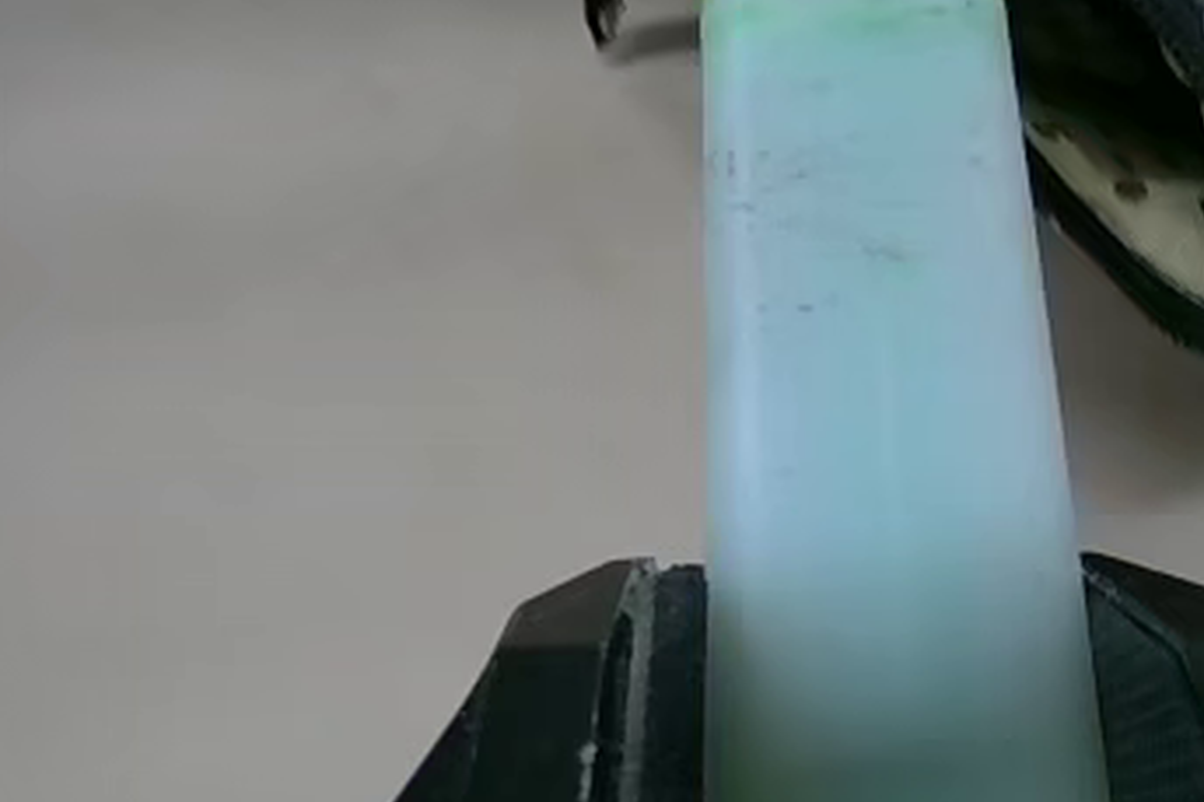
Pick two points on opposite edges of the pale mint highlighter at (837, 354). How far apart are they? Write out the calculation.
True size ≈ 2.3 cm
Opposite edges: (713, 365), (1048, 336)
Size in the image = sqrt((1048 - 713)^2 + (365 - 336)^2) = 336 px
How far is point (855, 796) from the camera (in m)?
0.080
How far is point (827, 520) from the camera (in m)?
0.087
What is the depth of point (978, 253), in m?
0.097
